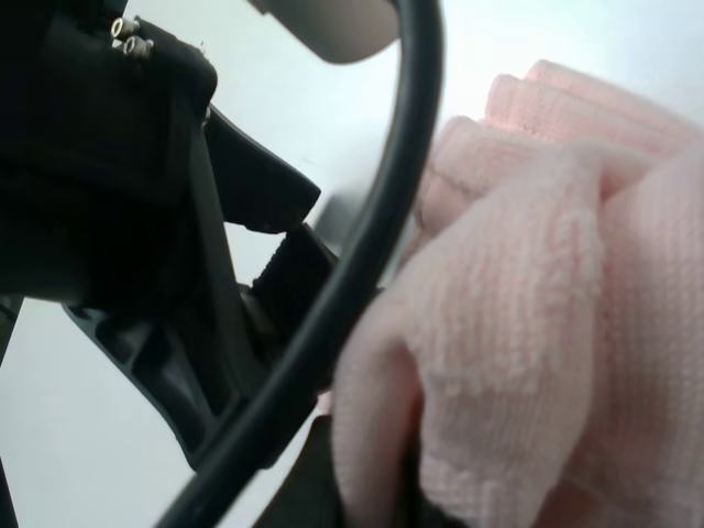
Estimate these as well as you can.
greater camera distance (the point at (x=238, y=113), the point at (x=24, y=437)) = the point at (x=24, y=437)
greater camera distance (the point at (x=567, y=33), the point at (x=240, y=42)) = the point at (x=240, y=42)
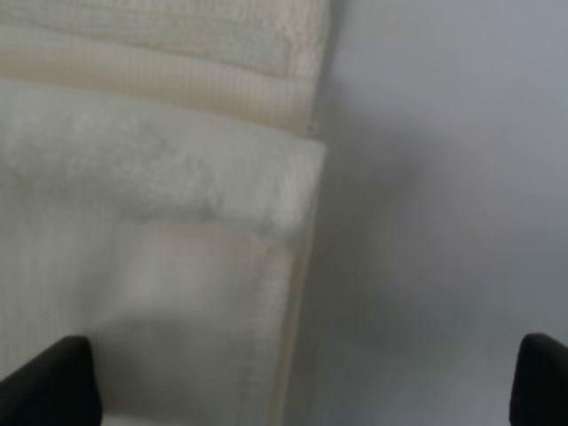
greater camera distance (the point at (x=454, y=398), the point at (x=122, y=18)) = the point at (x=454, y=398)
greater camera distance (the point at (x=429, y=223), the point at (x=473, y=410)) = the point at (x=473, y=410)
